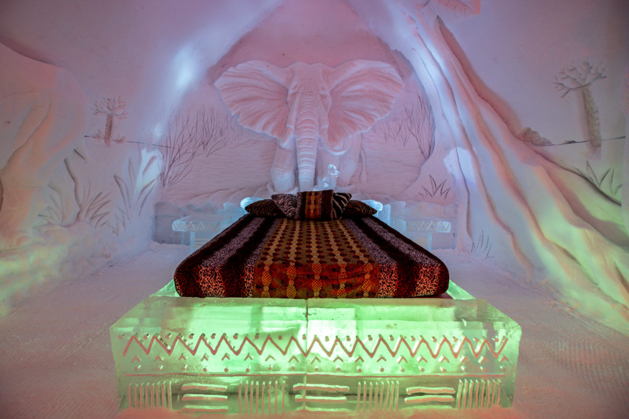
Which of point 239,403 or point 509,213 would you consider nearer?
point 239,403

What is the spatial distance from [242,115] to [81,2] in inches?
64.4

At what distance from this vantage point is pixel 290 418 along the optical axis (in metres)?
1.13

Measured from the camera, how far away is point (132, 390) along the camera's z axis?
1151 millimetres

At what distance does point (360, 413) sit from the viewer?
116 centimetres

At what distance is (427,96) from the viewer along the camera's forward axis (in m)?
3.56

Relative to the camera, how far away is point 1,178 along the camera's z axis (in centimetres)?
192

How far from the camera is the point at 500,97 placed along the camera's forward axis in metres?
2.62

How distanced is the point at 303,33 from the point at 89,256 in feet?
9.78

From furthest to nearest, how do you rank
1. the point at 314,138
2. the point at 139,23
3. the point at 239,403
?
the point at 314,138, the point at 139,23, the point at 239,403

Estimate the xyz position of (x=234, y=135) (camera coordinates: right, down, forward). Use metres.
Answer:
(-0.92, -0.85, 3.64)

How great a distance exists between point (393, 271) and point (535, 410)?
0.72 metres

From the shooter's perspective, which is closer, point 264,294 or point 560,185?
point 264,294

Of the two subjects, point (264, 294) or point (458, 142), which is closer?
point (264, 294)

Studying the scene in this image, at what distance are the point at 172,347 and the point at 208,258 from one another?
17.1 inches

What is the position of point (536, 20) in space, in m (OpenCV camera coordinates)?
(1.43, -1.22, 2.04)

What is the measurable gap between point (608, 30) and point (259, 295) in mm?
2348

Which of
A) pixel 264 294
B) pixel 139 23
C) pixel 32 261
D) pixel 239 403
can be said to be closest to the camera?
pixel 239 403

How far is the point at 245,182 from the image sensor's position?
370cm

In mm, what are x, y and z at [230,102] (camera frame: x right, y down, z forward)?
(-911, -1157, 3443)

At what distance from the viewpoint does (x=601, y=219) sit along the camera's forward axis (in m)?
2.02

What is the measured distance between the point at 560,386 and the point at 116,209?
3.39 m

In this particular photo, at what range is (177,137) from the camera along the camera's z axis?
3568mm
